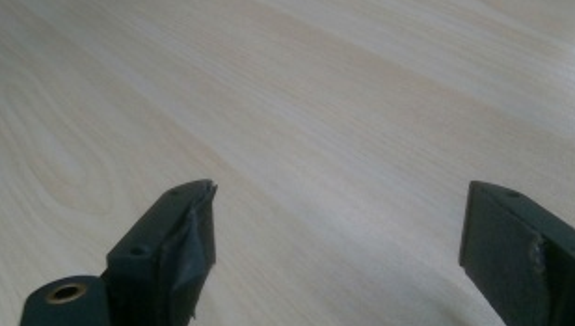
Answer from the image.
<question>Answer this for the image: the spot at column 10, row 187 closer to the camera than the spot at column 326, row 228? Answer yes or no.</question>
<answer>No</answer>
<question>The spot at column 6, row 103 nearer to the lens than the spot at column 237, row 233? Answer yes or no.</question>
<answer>No</answer>
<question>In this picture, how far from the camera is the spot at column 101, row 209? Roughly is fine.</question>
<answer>It's 17 cm away.</answer>
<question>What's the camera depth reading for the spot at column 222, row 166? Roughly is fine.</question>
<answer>17 cm or so.</answer>
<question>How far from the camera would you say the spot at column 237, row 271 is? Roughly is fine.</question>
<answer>Approximately 15 cm.</answer>
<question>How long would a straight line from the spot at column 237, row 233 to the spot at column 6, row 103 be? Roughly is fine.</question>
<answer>My estimate is 17 cm.</answer>
